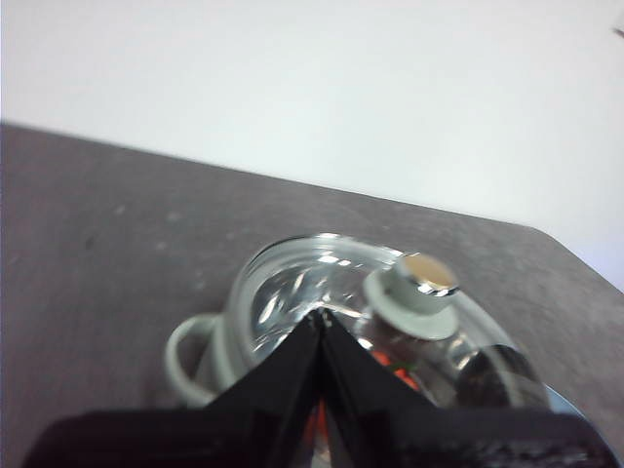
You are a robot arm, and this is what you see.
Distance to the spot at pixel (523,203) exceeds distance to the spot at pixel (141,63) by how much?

40.4 centimetres

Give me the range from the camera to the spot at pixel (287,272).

36.8 centimetres

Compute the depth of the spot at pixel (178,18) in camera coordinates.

65.0 centimetres

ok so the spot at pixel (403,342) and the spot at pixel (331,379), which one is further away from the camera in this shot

the spot at pixel (403,342)

